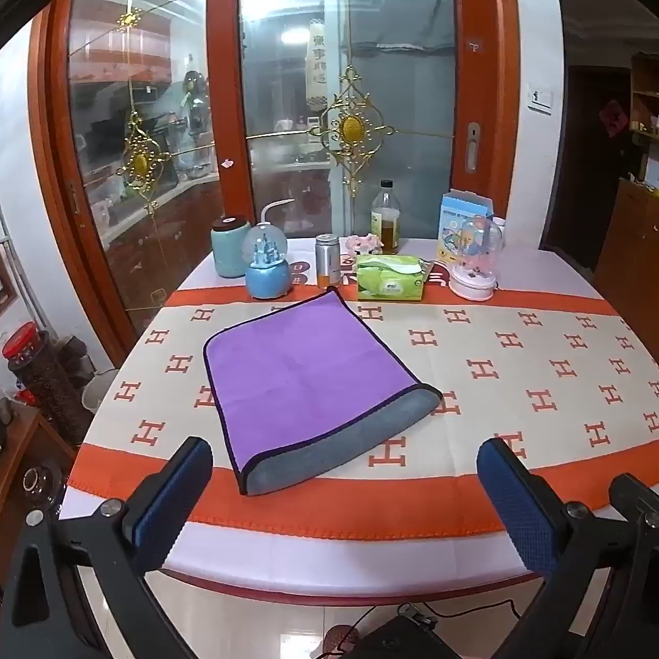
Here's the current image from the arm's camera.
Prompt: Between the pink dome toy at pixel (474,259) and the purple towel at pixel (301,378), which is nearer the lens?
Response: the purple towel

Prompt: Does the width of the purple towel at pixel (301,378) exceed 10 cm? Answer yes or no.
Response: yes

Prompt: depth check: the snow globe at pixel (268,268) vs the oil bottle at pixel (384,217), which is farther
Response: the oil bottle

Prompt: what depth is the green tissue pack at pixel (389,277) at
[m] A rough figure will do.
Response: 0.61 m

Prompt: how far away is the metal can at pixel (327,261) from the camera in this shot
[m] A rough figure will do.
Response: 0.65 m

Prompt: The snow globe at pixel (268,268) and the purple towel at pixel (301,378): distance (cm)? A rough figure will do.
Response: 27 cm

